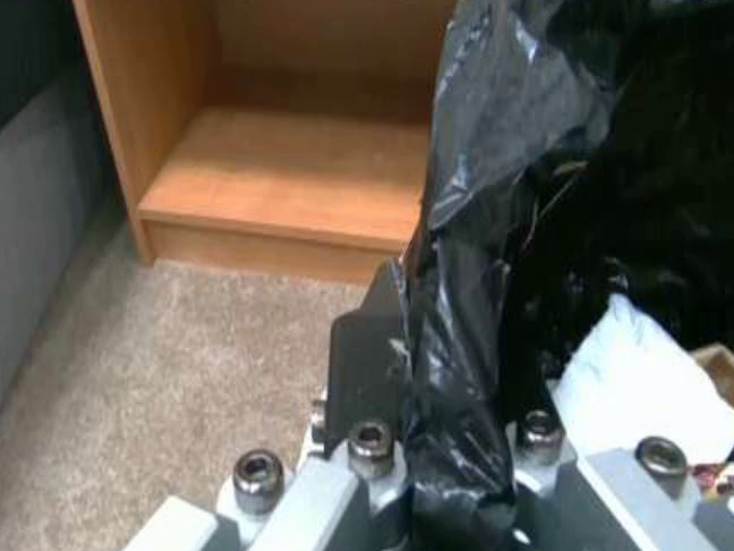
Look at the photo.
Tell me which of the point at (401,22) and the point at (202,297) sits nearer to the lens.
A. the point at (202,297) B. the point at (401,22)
A
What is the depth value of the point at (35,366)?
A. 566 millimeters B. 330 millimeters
A
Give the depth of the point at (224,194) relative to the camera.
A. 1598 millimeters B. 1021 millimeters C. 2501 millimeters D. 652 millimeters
D
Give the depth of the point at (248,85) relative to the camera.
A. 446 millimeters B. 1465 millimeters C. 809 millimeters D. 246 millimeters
C
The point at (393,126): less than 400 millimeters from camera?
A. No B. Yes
A
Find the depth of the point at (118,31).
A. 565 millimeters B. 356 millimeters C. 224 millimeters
A
